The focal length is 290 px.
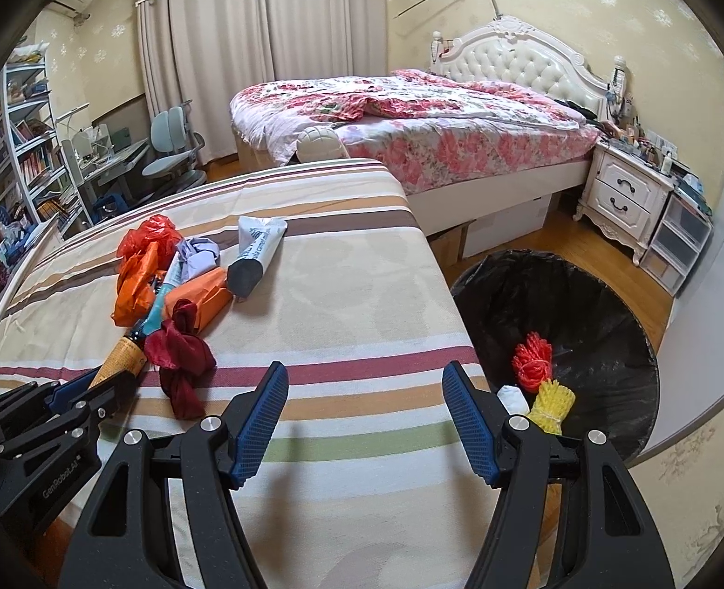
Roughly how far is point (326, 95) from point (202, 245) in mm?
1160

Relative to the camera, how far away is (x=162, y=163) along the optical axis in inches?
66.06

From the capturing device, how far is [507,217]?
1107 mm

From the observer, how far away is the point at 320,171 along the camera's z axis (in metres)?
0.343

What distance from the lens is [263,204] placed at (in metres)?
0.281

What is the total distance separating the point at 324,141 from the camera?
49.1cm

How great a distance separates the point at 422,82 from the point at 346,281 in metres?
2.291

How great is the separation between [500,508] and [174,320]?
156mm

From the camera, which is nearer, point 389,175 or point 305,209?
point 305,209

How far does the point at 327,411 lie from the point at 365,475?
0.120 ft

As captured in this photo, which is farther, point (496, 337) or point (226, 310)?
point (496, 337)

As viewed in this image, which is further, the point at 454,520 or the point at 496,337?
the point at 496,337

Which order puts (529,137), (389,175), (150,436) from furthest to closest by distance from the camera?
1. (529,137)
2. (389,175)
3. (150,436)

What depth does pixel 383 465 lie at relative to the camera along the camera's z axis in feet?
0.363

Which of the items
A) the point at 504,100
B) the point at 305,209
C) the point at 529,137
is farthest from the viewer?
the point at 504,100

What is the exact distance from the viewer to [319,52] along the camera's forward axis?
2.044m

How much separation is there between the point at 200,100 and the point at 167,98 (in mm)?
324

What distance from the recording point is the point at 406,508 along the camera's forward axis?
96mm

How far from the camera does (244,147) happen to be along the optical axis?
1.629 metres

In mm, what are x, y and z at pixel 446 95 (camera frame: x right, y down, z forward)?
(334, -799, 917)

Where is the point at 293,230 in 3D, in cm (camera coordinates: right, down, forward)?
(-5.9, -5.6, 24.0)

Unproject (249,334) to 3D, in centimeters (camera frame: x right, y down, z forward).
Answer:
(-6.8, 2.4, 16.3)

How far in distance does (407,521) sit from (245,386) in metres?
0.103
